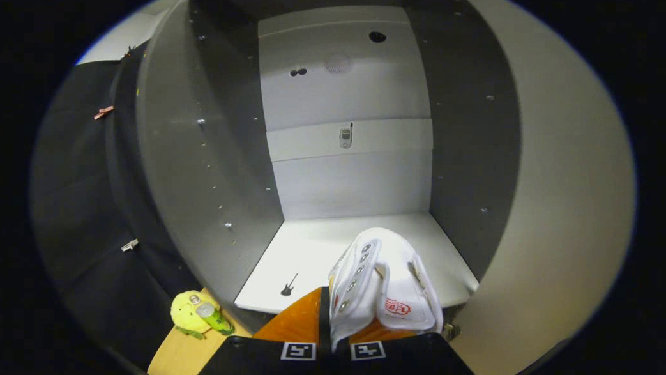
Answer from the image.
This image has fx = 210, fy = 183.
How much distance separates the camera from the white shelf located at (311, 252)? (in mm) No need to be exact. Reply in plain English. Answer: The camera sees the white shelf located at (311, 252) at a depth of 330mm.
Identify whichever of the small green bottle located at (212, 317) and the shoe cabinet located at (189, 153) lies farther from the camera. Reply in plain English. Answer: As for the small green bottle located at (212, 317) and the shoe cabinet located at (189, 153), the farther away is the small green bottle.
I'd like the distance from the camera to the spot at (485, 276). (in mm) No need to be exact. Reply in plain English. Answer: Along the camera's viewing axis, the spot at (485, 276) is 176mm out.
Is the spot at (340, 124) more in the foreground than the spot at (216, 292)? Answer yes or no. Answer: No
